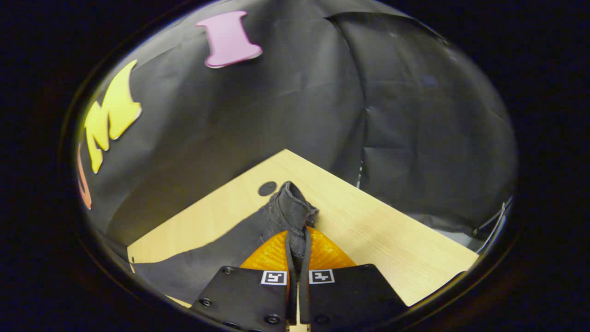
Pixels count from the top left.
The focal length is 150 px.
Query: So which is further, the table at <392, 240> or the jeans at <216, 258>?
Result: the jeans
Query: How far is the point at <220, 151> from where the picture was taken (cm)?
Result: 37.8 cm
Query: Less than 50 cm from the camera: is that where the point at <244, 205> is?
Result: yes
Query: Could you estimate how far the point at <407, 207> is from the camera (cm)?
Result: 68.8 cm
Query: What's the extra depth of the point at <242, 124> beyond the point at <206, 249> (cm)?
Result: 17.1 cm
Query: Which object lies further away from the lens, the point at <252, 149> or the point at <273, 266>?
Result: the point at <252, 149>
